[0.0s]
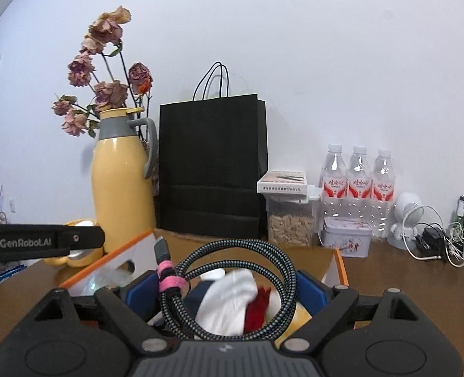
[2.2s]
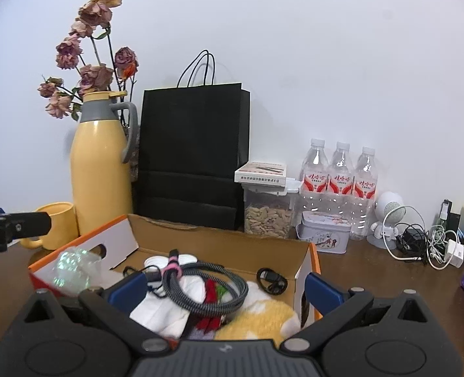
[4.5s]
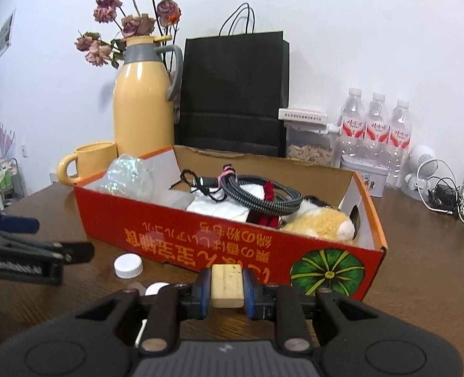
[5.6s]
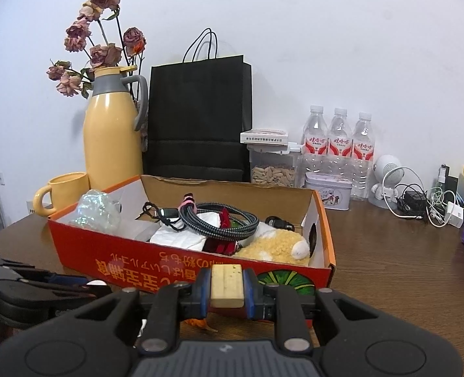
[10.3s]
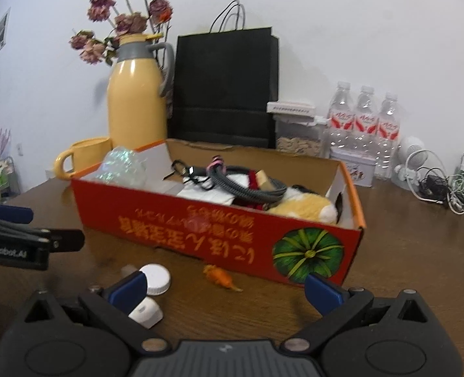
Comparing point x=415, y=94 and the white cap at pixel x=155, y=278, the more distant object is point x=415, y=94.
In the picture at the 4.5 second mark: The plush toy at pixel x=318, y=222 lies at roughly 216 millimetres from the camera.
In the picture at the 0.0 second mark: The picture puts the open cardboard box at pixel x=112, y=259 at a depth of 324 millimetres.
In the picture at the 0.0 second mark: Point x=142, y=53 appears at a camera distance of 653 millimetres.
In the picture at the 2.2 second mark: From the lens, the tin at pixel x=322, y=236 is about 462 millimetres away.
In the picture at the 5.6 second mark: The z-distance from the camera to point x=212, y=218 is 257 millimetres.
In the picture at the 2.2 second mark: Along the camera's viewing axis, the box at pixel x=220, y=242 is 378 millimetres out.
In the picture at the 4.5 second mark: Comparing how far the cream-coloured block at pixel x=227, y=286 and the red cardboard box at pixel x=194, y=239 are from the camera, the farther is the red cardboard box.
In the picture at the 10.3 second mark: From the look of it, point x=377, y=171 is 538 millimetres from the camera.
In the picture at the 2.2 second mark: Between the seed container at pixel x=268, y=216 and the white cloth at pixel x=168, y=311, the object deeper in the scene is the seed container.
